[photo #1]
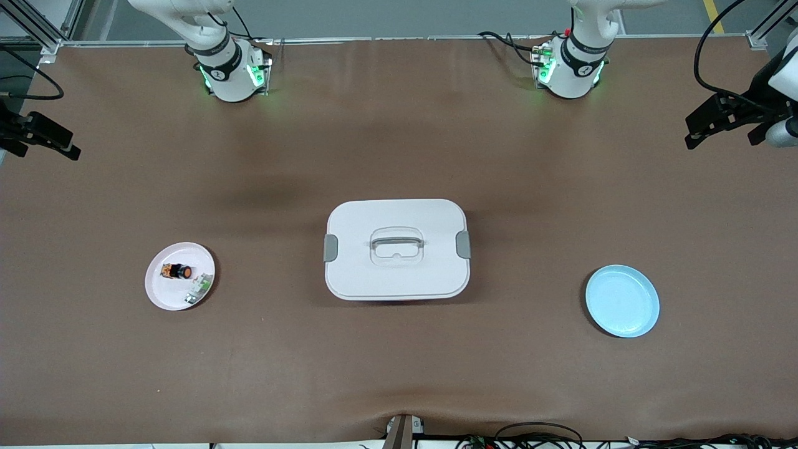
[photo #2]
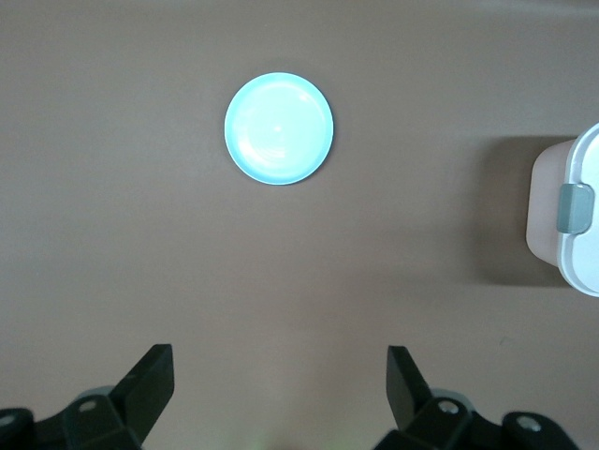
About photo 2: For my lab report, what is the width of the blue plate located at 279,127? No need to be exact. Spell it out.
nineteen centimetres
